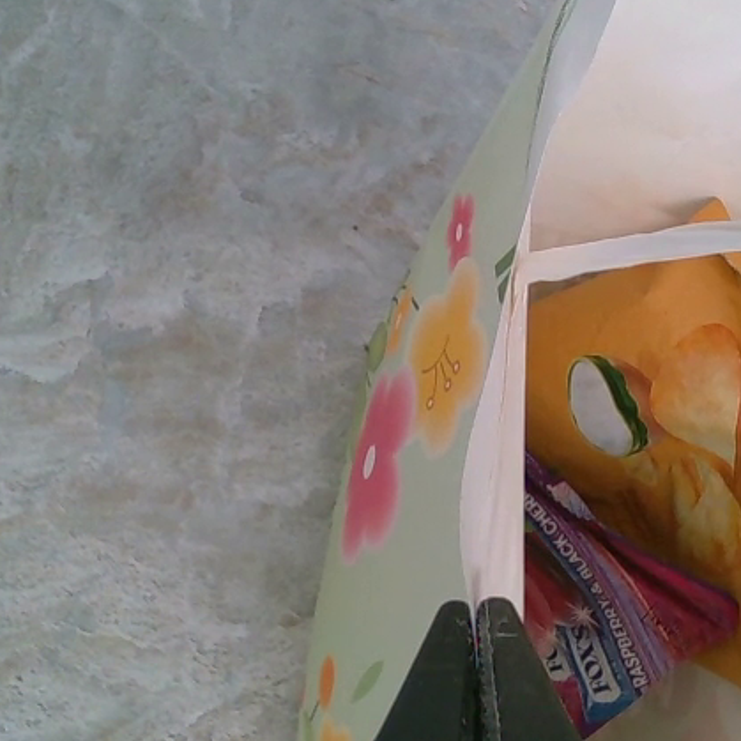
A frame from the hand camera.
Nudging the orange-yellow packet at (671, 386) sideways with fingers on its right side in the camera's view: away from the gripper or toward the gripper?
toward the gripper
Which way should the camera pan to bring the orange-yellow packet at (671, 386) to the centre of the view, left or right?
right
